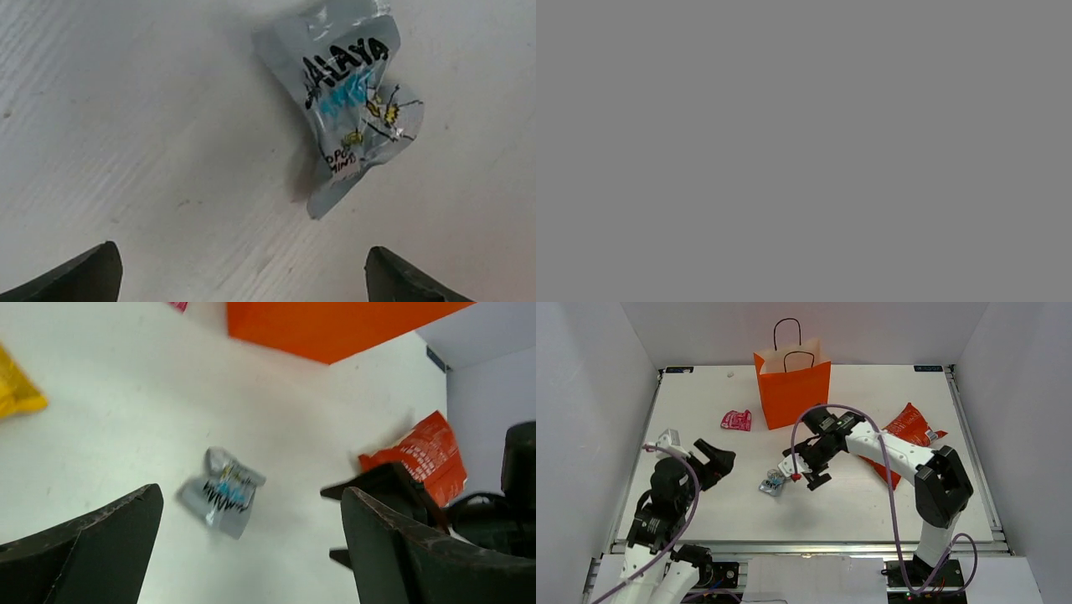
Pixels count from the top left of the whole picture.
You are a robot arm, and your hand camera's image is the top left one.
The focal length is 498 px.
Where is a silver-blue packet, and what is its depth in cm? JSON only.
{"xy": [352, 98], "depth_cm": 23.5}
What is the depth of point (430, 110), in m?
0.27
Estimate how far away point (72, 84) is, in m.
0.22
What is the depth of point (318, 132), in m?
0.22
